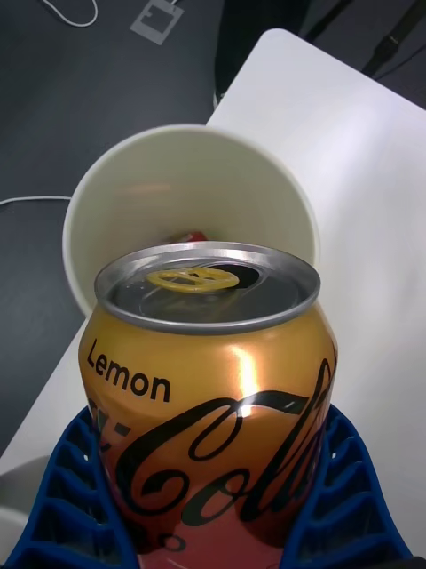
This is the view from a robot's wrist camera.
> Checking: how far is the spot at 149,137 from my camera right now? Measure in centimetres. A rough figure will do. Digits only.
30
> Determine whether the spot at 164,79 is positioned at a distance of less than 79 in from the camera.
yep
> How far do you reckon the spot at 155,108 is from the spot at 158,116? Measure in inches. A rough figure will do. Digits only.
2
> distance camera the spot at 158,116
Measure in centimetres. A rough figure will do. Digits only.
148
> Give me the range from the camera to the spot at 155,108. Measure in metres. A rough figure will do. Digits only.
1.48
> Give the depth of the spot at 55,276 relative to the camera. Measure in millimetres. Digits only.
1257
